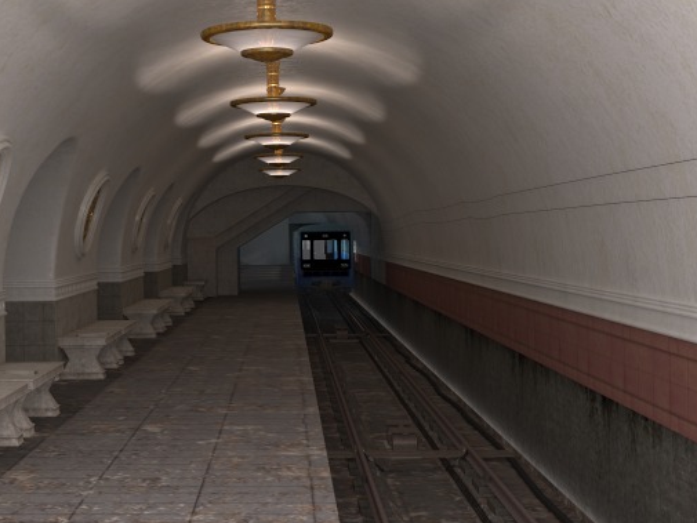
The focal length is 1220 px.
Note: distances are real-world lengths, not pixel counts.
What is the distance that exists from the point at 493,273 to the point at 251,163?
17.6 meters

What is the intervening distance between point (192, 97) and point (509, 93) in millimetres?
6879

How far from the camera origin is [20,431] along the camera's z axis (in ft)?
33.5

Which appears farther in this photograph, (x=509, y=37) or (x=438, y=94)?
(x=438, y=94)

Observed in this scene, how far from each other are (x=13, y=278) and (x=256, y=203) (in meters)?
19.7

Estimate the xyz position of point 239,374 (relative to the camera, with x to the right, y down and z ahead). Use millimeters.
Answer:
(-1363, 1414, 15257)

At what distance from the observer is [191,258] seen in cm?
3487

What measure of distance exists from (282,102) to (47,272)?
11.9ft

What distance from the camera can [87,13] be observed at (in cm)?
970

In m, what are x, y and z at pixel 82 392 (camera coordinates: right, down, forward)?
(-2.98, 1.48, 13.53)

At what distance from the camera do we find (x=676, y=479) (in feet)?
30.7

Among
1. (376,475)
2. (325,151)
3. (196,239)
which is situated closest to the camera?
(376,475)

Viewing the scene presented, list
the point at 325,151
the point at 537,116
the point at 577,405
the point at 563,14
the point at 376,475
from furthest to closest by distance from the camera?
1. the point at 325,151
2. the point at 376,475
3. the point at 577,405
4. the point at 537,116
5. the point at 563,14

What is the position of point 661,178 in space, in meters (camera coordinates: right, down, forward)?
(2.15, -0.57, 8.72)

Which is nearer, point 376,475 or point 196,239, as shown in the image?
point 376,475

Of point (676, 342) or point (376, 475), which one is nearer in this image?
point (676, 342)

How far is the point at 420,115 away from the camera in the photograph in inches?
646

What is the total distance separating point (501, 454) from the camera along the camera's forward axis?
15.0 m

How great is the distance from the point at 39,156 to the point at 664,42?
687 centimetres

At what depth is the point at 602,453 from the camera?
37.7 ft

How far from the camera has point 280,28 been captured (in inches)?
348

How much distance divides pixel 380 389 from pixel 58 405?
11436 millimetres

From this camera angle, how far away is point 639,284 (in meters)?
9.80
